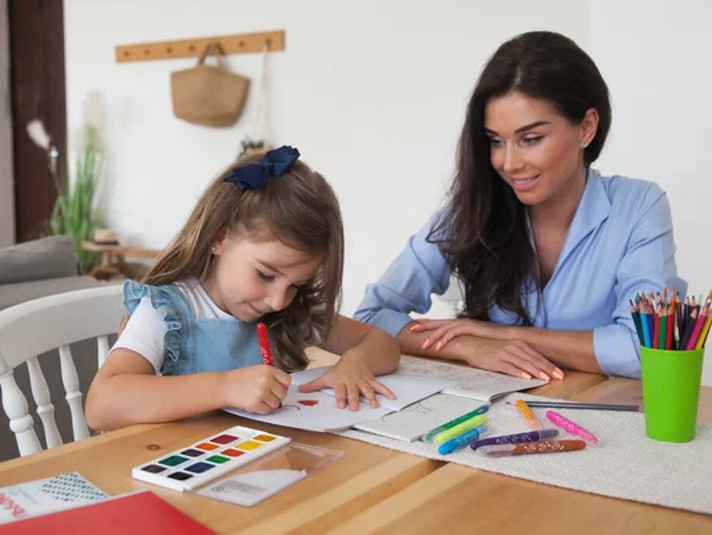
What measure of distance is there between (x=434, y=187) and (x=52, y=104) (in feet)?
11.2

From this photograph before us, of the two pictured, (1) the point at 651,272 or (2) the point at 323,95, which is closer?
(1) the point at 651,272

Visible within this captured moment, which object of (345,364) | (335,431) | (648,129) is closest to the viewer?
(335,431)

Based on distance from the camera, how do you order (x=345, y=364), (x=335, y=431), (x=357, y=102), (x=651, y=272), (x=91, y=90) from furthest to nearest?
1. (x=91, y=90)
2. (x=357, y=102)
3. (x=651, y=272)
4. (x=345, y=364)
5. (x=335, y=431)

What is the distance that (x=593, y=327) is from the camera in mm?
1716

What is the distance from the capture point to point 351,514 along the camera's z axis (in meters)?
0.84

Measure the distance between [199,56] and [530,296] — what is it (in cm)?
357

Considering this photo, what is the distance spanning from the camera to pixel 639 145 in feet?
9.49

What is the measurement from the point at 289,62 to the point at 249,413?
3.59 m

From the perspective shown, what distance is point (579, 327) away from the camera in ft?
5.60

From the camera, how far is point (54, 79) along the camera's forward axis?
6091mm

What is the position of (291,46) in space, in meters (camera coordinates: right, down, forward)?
(-0.33, -1.15, 4.45)

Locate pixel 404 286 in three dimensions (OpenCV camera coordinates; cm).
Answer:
(10, 4, 182)

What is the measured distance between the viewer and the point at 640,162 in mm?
2893

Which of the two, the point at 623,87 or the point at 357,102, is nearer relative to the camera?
the point at 623,87

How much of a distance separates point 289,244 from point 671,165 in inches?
76.2

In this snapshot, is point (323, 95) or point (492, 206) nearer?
point (492, 206)

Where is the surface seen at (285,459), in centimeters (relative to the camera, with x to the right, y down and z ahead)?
(-8, 22, 97)

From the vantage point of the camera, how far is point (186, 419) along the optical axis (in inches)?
44.3

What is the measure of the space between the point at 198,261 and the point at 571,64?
824mm

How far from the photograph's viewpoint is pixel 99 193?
557 centimetres

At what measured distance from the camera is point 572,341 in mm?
1510

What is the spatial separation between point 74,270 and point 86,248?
2.63 meters
